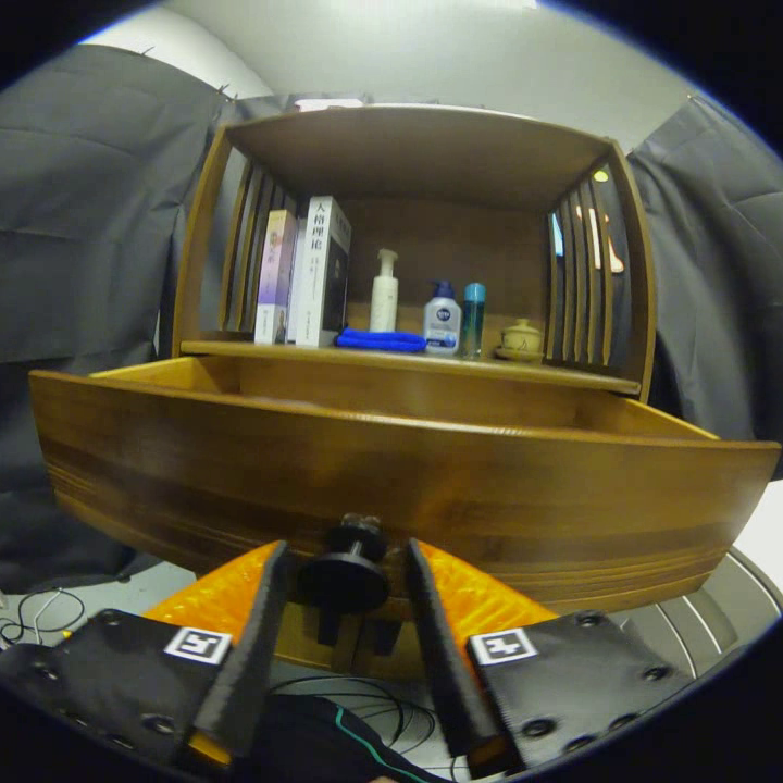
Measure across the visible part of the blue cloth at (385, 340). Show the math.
Actual size ≈ 13.4 cm
Endpoints: (337, 337), (425, 343)
Size in the image = √((425 − 337)² + (343 − 337)²) = 88 px
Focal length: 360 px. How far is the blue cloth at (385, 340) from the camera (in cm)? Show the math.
Distance = focal length × actual size ÷ size in the image = 360 × 13.4 ÷ 88 = 54.8 cm
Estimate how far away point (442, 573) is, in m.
0.111
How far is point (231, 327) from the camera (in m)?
0.527
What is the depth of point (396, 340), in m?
0.530
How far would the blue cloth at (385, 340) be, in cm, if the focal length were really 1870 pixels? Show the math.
Distance = focal length × actual size ÷ size in the image = 1870 × 13.4 ÷ 88 = 284.8 cm
